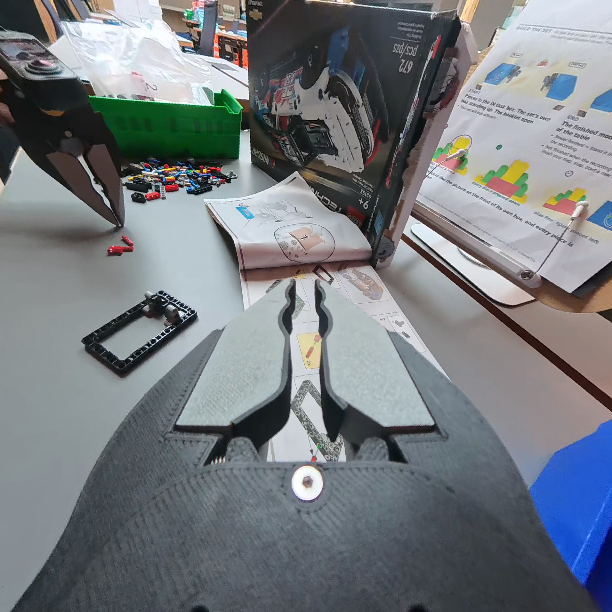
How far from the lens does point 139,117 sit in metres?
0.500

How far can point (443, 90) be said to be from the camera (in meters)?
0.231

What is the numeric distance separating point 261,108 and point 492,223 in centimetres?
47.5

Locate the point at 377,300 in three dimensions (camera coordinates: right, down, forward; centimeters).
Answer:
(9.4, -0.7, 33.5)

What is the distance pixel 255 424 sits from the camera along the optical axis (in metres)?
0.067

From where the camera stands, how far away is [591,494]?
13.2 cm

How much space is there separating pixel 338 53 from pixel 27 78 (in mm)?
335

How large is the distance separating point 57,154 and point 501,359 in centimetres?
56.8

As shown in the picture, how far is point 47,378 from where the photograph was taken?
21.9 cm

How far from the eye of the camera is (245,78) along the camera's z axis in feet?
3.442

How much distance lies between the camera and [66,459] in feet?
0.600

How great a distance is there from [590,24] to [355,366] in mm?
503

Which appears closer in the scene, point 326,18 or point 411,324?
point 411,324

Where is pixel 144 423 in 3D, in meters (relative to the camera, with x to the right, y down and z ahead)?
(-0.040, 0.029, 0.064)

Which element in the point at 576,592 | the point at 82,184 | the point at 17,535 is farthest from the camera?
the point at 82,184

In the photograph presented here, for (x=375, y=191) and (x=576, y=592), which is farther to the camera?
(x=375, y=191)

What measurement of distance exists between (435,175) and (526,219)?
0.455 ft

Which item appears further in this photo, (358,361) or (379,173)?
(379,173)

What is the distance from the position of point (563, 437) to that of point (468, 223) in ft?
0.855

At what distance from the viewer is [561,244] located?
289 mm

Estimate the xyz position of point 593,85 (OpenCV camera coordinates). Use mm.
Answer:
(318, -243, 283)

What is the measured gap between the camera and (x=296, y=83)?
1.383ft

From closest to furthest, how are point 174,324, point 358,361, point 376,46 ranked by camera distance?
point 358,361
point 174,324
point 376,46
